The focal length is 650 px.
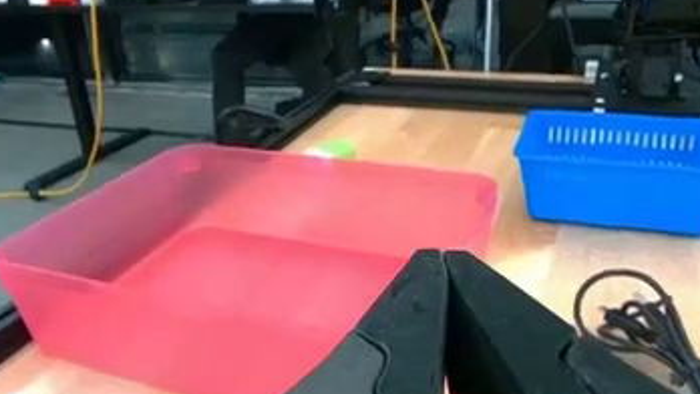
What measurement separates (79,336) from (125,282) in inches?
3.72

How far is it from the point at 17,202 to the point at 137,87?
5.091ft

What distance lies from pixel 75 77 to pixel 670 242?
108.87 inches

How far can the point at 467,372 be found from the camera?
0.278 feet

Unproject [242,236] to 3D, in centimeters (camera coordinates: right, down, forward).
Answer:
(-8.2, 3.0, 50.6)

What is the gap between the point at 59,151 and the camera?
3.129 meters

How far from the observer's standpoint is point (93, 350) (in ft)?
1.186

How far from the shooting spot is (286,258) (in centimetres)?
47.0

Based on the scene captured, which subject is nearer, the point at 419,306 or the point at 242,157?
the point at 419,306

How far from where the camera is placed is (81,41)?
2713 mm

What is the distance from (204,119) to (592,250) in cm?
311.5

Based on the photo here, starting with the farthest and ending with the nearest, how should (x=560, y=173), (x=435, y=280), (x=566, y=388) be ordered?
(x=560, y=173), (x=435, y=280), (x=566, y=388)

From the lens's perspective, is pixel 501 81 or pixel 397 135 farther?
pixel 501 81

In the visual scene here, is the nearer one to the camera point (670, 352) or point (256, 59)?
point (670, 352)

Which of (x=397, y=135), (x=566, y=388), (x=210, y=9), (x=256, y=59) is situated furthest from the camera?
(x=256, y=59)

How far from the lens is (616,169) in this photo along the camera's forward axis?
44.9 centimetres

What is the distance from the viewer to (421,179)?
43.7 centimetres

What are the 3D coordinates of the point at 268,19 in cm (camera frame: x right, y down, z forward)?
(-29.5, -64.8, 234.7)

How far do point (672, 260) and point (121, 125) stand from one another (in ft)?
10.864

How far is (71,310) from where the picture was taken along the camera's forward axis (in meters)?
0.351

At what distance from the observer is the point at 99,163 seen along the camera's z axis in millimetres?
2941

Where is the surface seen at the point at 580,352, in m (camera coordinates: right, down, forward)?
(0.024, 0.016, 0.068)

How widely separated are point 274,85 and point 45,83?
1.601m
